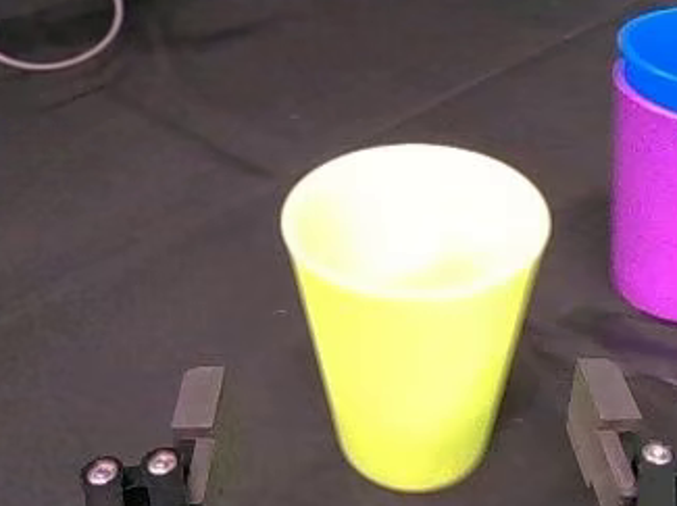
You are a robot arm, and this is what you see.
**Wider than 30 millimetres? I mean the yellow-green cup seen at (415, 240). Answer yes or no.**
Yes

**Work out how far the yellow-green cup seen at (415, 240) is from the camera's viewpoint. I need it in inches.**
9.3 inches

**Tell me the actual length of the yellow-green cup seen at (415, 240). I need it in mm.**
91 millimetres

